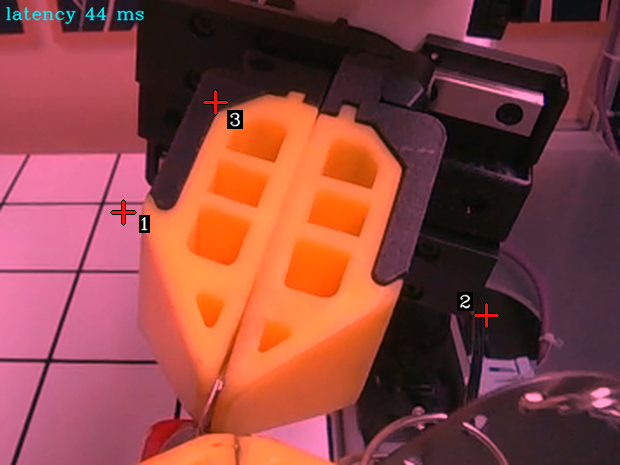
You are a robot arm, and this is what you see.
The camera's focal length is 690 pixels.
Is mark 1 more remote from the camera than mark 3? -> yes
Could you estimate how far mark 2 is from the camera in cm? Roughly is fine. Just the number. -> 54
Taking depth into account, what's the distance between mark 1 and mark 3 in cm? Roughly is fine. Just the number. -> 52
